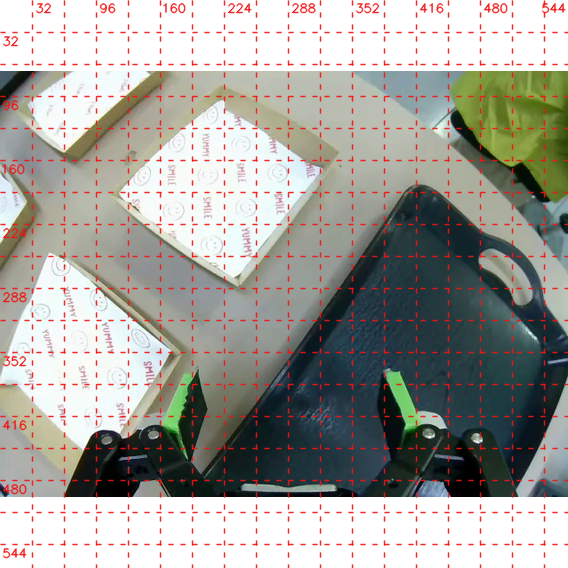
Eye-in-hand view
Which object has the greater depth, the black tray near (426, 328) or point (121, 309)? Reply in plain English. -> The black tray near (426, 328) sits farther back.
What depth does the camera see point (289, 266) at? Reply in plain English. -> 262 millimetres, roughly.
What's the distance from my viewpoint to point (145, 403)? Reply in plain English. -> Roughly 230 millimetres from the viewpoint.
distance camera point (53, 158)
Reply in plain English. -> I'd estimate 249 millimetres.
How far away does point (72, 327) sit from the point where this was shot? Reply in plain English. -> Approximately 226 millimetres.
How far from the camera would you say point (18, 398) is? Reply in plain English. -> I'd estimate 206 millimetres.
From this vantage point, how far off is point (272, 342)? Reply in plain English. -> About 251 millimetres.
